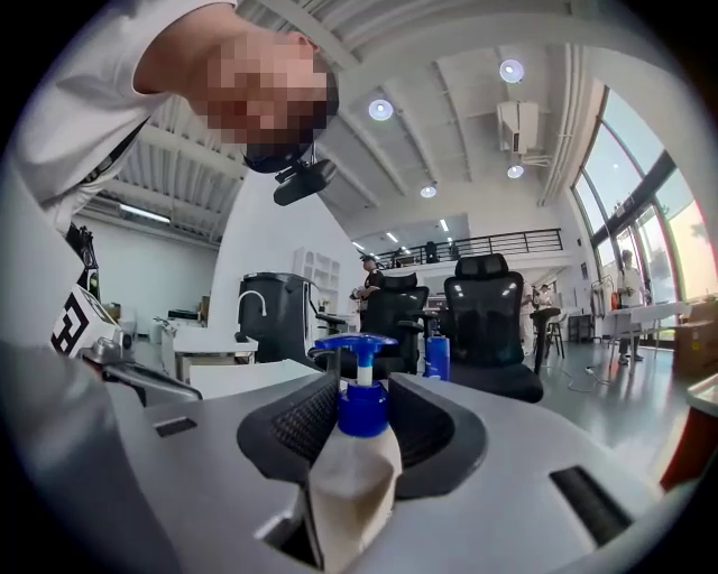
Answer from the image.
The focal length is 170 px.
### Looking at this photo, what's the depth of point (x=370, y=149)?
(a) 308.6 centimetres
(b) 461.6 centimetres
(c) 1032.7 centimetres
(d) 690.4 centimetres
b

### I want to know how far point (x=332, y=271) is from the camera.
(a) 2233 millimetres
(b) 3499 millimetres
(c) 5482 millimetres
b

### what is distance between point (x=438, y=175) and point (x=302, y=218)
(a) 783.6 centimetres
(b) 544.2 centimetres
b

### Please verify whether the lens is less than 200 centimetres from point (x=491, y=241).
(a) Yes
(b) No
b

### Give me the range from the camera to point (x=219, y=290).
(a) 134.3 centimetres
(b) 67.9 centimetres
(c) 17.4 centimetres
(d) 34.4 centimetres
a

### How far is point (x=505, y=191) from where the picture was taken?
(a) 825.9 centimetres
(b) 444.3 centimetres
b

